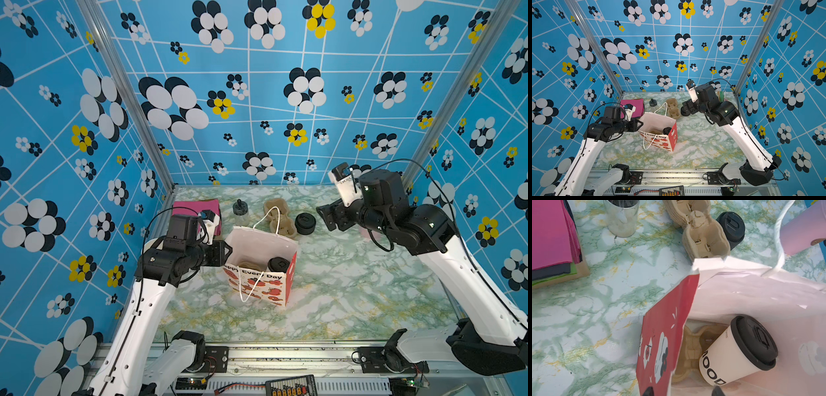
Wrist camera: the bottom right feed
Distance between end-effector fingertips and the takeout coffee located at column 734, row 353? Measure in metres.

0.160 m from the fingertips.

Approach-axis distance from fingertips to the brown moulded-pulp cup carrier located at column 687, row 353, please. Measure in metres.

0.176 m or so.

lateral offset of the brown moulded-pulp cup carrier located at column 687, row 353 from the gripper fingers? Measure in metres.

Roughly 0.013 m to the right for the brown moulded-pulp cup carrier located at column 687, row 353.

